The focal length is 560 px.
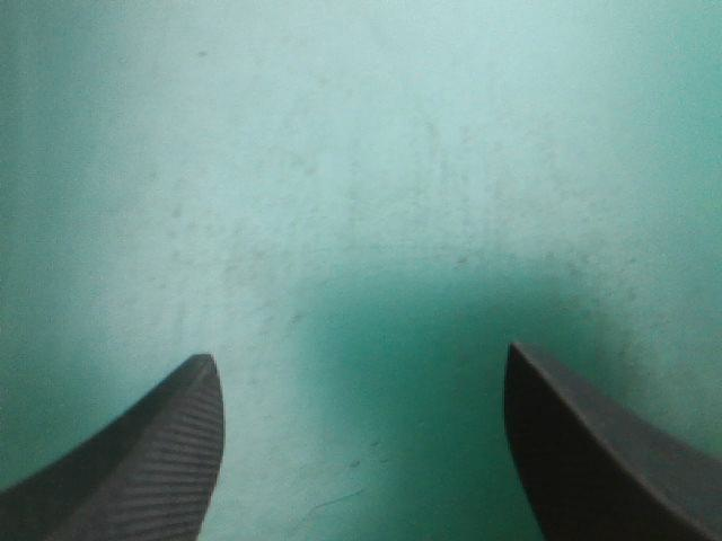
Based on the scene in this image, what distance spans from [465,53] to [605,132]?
0.127 meters

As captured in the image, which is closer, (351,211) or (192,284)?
(192,284)

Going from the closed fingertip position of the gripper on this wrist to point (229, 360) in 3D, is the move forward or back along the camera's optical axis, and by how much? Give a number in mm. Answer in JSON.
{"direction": "forward", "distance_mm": 145}

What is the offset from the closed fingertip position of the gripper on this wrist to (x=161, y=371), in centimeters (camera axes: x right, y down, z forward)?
(-8.9, 2.6, 13.1)

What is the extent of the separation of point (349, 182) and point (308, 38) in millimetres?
83

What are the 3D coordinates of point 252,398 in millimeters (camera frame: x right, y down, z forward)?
(-50, 75, 268)

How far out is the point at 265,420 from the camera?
269mm

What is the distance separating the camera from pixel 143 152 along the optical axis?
0.263 metres

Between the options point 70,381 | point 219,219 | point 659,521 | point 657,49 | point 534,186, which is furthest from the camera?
point 657,49

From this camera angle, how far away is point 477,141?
14.00 inches

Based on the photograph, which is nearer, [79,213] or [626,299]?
[79,213]

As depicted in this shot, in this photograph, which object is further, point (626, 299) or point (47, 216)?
point (626, 299)

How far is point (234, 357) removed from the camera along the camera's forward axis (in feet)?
0.875

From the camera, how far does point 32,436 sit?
0.742 feet

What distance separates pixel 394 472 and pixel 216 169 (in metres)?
0.182

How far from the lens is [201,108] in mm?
279

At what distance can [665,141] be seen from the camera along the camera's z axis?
436mm

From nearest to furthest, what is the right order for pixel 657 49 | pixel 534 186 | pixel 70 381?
pixel 70 381 < pixel 534 186 < pixel 657 49

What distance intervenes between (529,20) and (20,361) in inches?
14.43

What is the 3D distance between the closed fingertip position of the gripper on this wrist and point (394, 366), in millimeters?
188

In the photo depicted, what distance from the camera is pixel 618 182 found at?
40.6 cm

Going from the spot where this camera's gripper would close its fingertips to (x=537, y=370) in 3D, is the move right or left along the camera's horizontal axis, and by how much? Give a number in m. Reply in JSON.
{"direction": "right", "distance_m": 0.031}

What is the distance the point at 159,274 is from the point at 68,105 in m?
0.085

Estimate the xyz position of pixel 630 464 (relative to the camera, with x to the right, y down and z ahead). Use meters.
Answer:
(0.035, 0.029, 0.073)

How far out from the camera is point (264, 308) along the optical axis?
277 mm

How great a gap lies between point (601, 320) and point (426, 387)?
0.147 meters

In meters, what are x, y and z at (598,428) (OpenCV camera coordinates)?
(0.035, 0.027, 0.083)
